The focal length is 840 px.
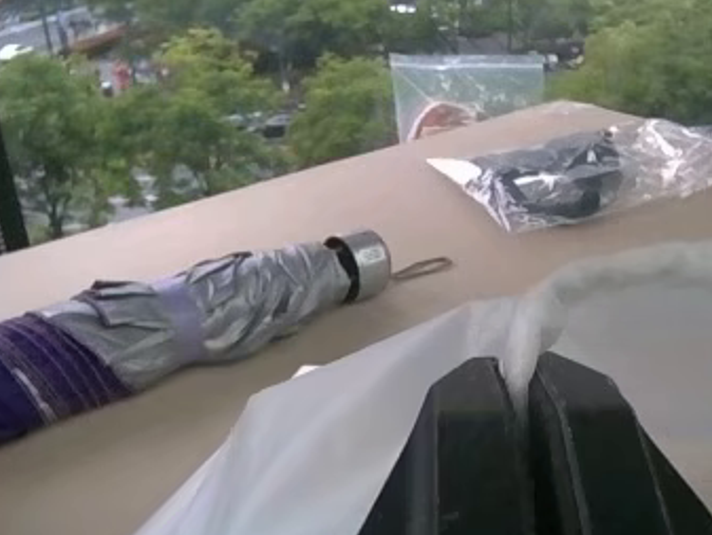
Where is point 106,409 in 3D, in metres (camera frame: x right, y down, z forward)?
(-0.102, 0.059, 0.350)

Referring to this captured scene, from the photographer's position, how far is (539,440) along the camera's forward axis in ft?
0.248

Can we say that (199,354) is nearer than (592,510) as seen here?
No

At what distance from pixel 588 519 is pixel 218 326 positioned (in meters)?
0.316

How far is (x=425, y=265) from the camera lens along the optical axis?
465 millimetres

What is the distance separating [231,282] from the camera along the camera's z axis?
1.243ft

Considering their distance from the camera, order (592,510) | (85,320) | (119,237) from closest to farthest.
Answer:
(592,510)
(85,320)
(119,237)

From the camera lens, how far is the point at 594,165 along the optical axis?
21.13 inches

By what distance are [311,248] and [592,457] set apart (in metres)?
0.348

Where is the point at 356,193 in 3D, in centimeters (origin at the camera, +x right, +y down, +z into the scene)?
(0.1, -4.8, 56.7)

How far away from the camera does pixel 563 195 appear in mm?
519

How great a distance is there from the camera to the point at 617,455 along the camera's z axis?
0.068 metres

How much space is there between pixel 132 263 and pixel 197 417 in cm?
15.1

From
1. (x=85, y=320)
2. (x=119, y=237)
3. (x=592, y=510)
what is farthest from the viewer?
(x=119, y=237)

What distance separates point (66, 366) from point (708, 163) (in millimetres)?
438

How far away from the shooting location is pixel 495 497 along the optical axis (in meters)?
0.067

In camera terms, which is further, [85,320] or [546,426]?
[85,320]

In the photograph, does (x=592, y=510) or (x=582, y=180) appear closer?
(x=592, y=510)

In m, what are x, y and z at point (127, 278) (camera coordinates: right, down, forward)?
(-0.118, 0.007, 0.447)

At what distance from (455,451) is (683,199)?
518 mm

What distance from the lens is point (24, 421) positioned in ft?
1.092

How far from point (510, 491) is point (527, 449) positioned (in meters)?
0.011

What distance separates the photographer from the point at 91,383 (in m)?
0.345
